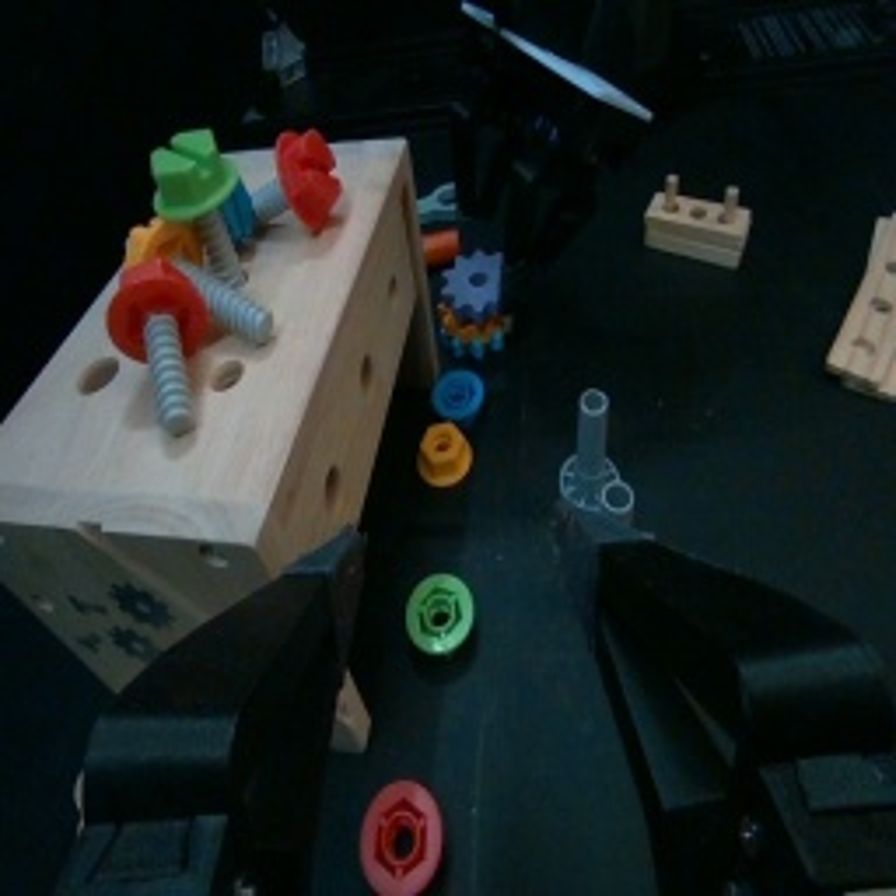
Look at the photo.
**Looking at the green gear at (439, 621), how wide is it?
[a] 23.1 cm
[b] 11.8 cm
[c] 6.1 cm
[d] 3.1 cm**
d

**Guess how far the red gear at (407, 838) is from the lens.
[a] 32.3 cm
[b] 21.3 cm
[c] 48.9 cm**
b

**Depth to the green gear at (439, 621), please.
[a] 45.3 cm
[b] 78.8 cm
[c] 26.1 cm**
c

**Distance of the green gear at (439, 621) relative to the red gear at (407, 838)?
[a] 2.9 cm
[b] 11.4 cm
[c] 4.6 cm
[d] 7.2 cm**
d

